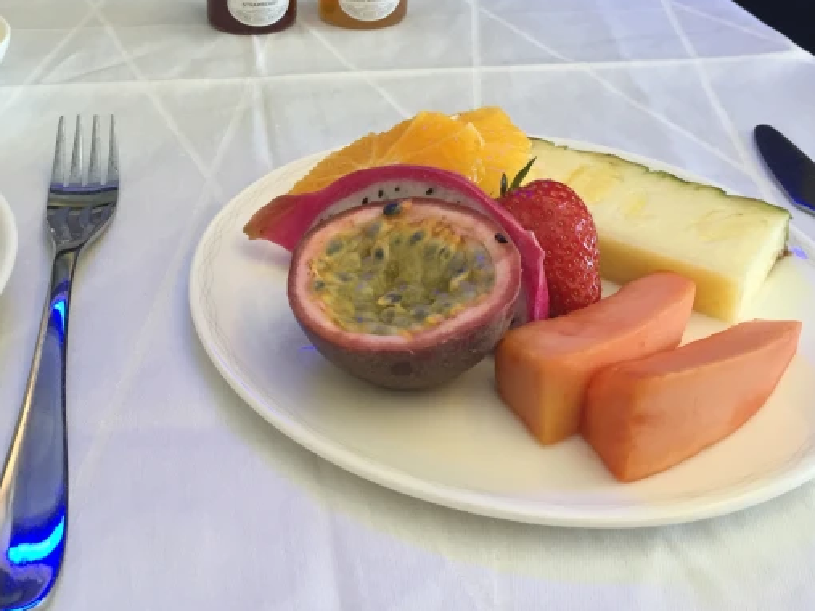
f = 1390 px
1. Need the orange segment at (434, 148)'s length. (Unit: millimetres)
About 74 mm, I think.
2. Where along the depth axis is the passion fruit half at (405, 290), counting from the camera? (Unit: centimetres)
37.6 cm or so.
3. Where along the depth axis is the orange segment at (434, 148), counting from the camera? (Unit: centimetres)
About 42.8 cm from the camera.
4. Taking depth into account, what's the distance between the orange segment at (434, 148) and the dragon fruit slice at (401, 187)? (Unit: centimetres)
It's about 3.2 cm.
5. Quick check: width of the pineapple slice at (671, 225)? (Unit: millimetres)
My estimate is 35 mm.
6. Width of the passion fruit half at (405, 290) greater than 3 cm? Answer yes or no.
Yes
